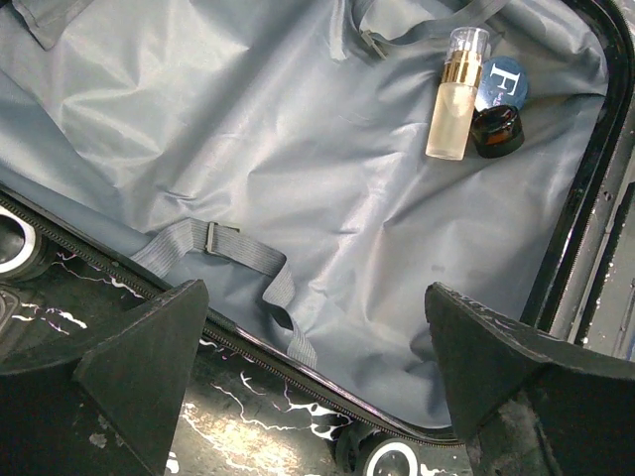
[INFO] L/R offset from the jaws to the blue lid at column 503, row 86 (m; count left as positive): -0.188
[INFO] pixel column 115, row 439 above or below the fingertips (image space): below
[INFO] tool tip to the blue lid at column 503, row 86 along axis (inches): 11.6
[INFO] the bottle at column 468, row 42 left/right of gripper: right
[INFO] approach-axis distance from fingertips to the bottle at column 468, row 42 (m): 0.297
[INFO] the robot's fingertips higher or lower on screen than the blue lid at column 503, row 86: lower
